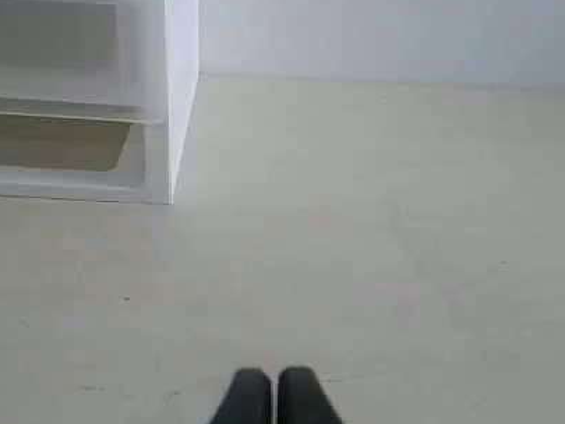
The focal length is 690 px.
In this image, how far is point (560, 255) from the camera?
456 millimetres

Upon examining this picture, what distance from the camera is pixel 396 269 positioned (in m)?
0.431

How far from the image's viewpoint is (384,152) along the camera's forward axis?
22.10 inches

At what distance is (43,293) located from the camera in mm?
388

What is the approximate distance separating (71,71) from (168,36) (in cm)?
6.3

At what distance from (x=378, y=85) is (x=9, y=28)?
0.373 m

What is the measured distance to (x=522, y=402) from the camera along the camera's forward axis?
0.344m

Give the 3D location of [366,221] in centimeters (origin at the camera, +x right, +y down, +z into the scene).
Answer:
(5.8, 0.6, 47.5)

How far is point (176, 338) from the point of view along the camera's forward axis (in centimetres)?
36.6

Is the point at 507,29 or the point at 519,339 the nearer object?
the point at 519,339

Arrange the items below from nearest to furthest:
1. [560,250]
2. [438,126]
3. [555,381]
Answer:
[555,381], [560,250], [438,126]

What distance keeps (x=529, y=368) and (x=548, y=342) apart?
0.092 feet

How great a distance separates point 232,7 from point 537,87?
0.310 meters

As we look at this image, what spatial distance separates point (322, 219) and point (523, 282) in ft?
0.445

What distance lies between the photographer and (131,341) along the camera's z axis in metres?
0.362

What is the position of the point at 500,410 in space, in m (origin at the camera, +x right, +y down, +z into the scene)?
(0.107, 0.098, 0.338)

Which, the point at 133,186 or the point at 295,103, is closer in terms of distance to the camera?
the point at 133,186

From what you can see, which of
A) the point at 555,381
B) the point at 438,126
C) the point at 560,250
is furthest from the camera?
the point at 438,126

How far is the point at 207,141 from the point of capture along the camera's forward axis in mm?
555

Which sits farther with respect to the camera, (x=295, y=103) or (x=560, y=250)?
(x=295, y=103)

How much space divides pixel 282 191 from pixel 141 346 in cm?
18.1

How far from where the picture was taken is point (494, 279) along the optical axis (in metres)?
0.429

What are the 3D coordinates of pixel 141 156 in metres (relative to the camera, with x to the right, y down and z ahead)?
(-0.096, -0.038, 0.471)
